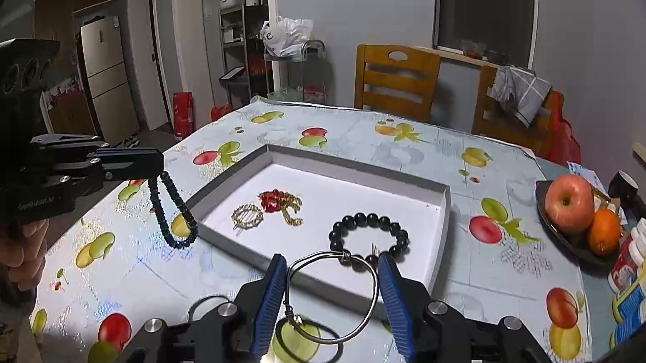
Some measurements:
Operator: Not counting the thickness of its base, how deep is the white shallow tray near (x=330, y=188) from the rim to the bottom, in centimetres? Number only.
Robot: 3
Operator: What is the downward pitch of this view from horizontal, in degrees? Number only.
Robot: 34
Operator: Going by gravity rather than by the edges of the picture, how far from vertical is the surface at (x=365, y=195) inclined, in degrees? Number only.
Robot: 87
